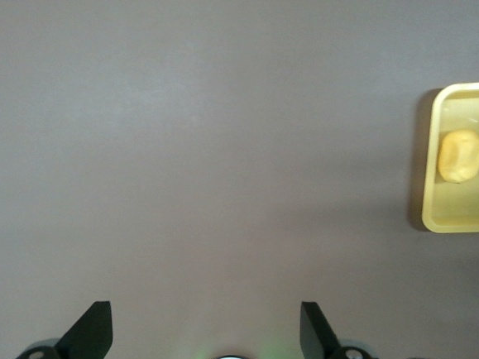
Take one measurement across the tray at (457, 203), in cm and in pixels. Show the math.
Physical span ≈ 25.9 cm
Opposite edges: (455, 84), (455, 232)
Span in pixels = 232 - 84 = 148 px
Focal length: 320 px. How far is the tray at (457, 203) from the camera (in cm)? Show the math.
Distance from the camera = focal length × physical span / span in pixels = 320 × 25.9 / 148 = 56.0 cm
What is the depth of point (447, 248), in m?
0.61
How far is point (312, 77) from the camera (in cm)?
56.5
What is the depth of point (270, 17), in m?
0.55
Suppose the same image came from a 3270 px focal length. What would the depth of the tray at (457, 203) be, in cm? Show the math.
Distance from the camera = focal length × physical span / span in pixels = 3270 × 25.9 / 148 = 572.2 cm
